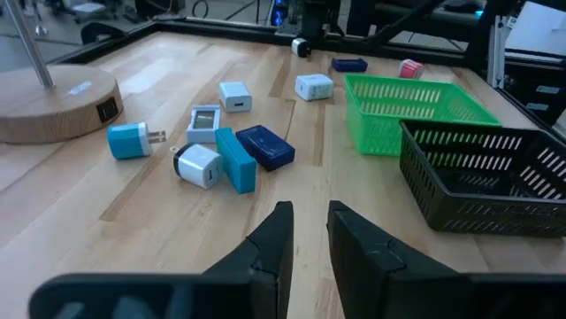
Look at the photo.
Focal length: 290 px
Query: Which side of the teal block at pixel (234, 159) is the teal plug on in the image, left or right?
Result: left
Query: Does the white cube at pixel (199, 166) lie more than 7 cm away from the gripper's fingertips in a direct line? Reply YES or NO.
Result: YES
